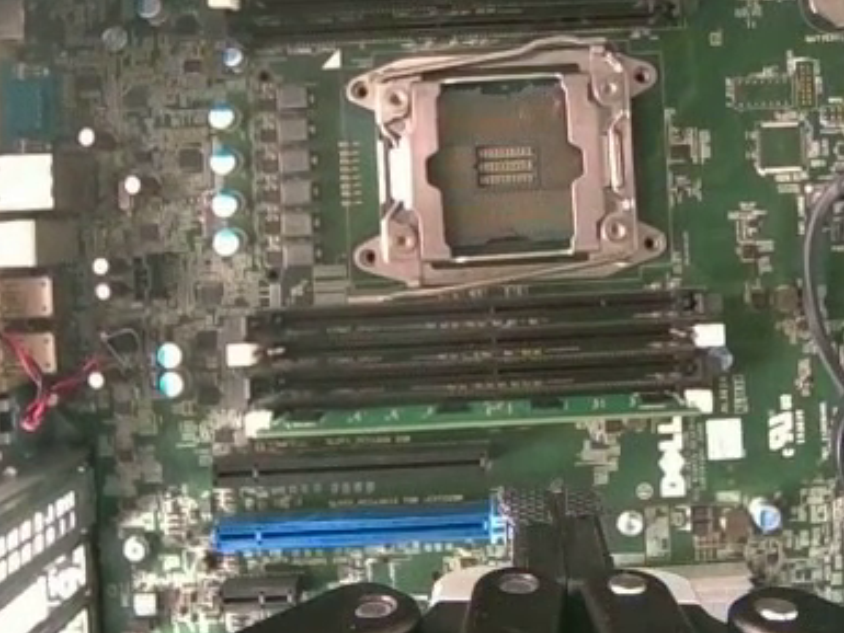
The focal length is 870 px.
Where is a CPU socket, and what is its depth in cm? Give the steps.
Position in the image: (507, 182)
Edge pixels: (381, 171), (632, 155)
Span in pixels = √((632 - 381)² + (171 - 155)²) = 252 px
Real span ≈ 8.3 cm
Depth = focal length × real span / span in pixels = 870 × 8.3 / 252 = 28.7 cm
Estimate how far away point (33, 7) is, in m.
0.27
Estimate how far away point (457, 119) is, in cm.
28.8
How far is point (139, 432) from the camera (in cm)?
28.9
